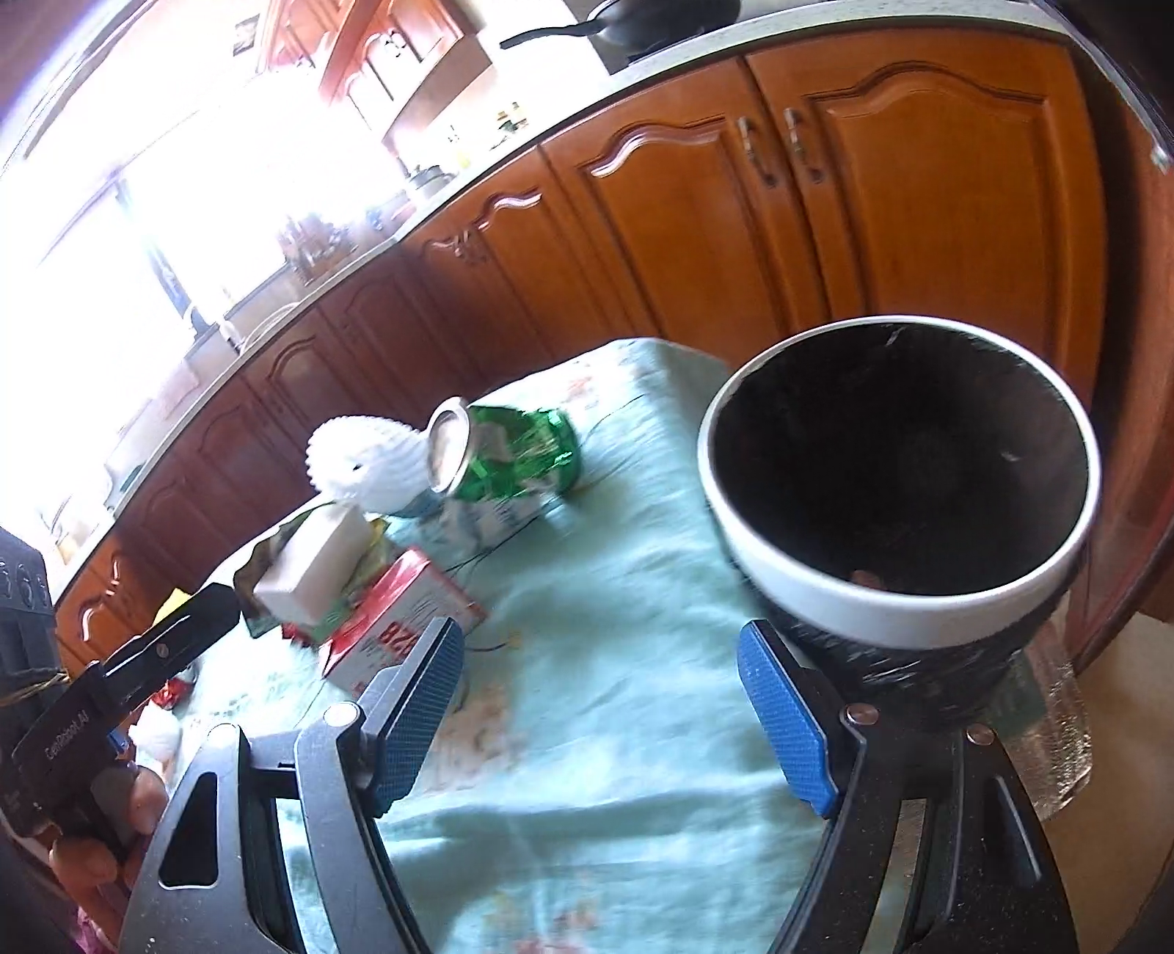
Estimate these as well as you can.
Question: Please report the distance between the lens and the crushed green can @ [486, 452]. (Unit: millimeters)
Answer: The camera is 232 mm from the crushed green can @ [486, 452].

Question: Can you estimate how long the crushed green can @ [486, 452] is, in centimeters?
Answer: It's 8.7 cm long.

